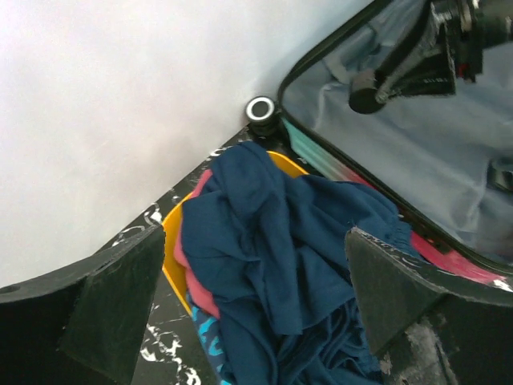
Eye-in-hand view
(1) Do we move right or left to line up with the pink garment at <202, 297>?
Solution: left
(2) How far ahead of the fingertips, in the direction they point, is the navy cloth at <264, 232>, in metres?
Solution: 0.081 metres
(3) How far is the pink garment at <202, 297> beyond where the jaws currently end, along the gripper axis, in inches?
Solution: 1.8 inches
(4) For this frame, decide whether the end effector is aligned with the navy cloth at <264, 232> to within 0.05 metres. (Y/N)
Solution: N
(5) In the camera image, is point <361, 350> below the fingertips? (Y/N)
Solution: Y
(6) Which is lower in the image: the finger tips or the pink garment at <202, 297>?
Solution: the pink garment at <202, 297>
